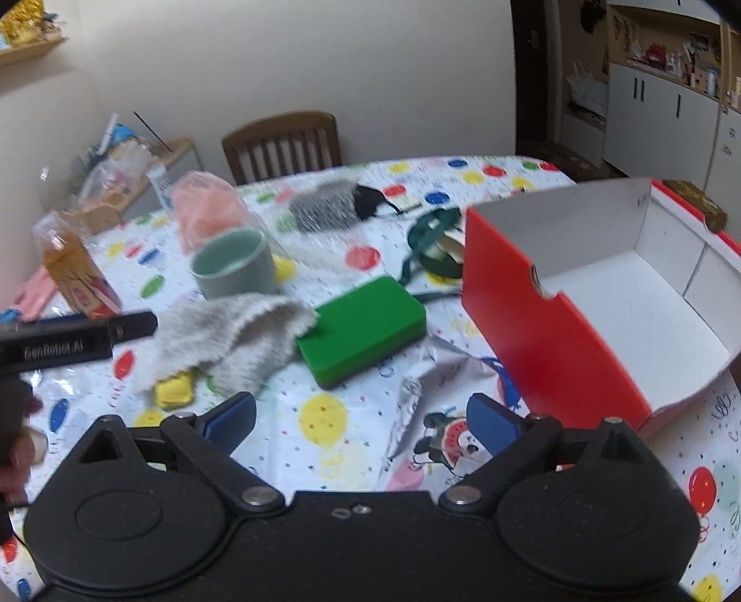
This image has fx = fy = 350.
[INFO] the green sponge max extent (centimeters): 10.4
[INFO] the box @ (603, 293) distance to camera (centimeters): 30.0
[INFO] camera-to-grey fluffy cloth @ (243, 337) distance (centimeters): 29.2
